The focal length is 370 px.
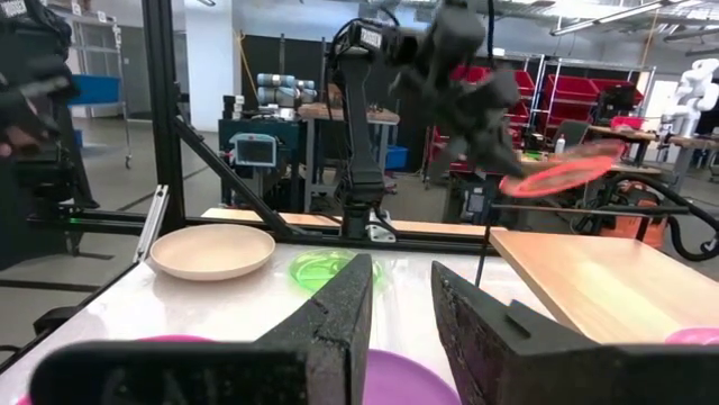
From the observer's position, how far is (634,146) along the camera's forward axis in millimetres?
3254

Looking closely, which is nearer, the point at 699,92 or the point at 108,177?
the point at 699,92

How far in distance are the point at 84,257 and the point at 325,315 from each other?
2766 millimetres

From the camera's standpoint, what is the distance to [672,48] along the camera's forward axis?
4.12 meters

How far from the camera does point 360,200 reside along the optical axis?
703mm

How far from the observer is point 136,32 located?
13.028 feet

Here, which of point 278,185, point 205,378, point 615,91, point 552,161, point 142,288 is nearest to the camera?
point 205,378

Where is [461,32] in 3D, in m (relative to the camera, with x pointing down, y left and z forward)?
(-0.190, -0.111, 0.401)

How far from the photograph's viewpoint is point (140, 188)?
132.10 inches

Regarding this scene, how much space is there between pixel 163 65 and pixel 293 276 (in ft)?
1.34

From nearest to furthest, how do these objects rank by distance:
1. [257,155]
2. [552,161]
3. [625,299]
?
[625,299], [552,161], [257,155]

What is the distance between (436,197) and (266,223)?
308.5 centimetres

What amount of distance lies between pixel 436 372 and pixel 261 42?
3785 mm

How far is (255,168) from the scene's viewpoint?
255.6cm

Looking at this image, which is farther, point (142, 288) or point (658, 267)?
point (142, 288)

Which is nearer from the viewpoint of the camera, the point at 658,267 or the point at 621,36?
the point at 658,267

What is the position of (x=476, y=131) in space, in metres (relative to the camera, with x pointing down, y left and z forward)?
(-0.090, -0.143, 0.448)

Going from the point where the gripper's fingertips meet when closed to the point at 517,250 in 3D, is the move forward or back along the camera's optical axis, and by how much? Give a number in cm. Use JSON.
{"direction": "forward", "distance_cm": 28.4}

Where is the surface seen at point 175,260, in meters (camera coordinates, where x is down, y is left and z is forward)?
(0.091, 0.299, 0.586)

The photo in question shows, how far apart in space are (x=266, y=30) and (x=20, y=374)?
434.8 cm

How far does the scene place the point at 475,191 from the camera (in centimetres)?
264.3

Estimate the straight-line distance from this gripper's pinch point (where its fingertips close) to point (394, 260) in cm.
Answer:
56.6

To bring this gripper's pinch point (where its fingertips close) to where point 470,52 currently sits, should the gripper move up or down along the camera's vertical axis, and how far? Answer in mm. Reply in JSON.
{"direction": "up", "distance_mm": 193}

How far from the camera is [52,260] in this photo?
2167 millimetres

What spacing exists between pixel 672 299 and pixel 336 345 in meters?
0.38

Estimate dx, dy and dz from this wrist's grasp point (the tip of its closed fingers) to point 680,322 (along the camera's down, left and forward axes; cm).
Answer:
(7.3, -23.7, 17.1)

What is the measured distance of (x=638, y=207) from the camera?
2.48 m
